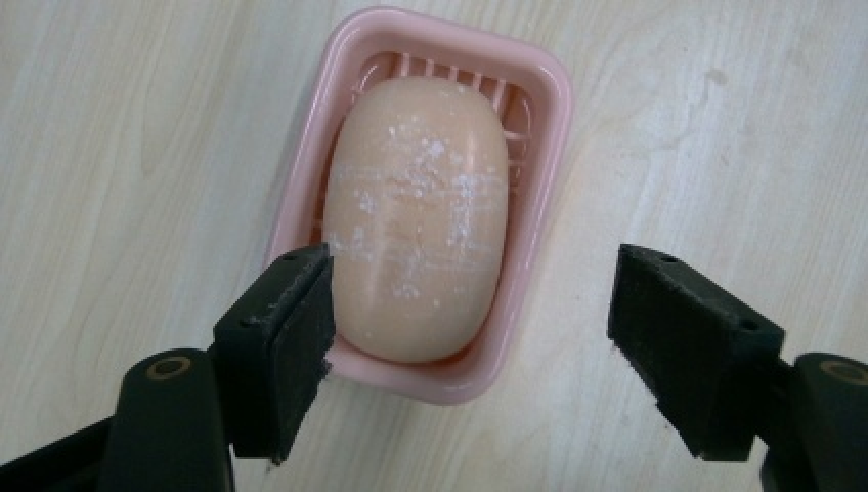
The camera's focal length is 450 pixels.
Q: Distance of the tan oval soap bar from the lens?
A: ~13.2cm.
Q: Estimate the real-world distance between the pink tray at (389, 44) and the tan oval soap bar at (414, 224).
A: ~6.7cm.
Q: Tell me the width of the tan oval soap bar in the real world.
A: ~5.6cm.
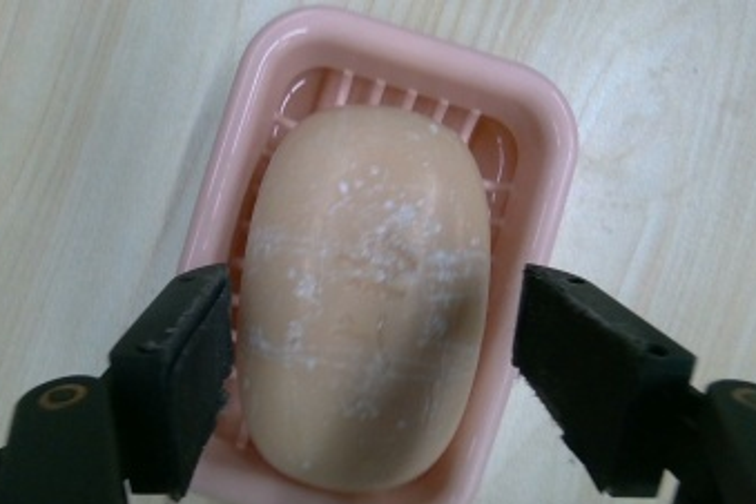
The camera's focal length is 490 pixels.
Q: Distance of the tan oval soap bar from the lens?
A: ~10.4cm.
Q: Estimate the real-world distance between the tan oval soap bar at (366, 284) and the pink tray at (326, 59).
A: ~6.0cm.
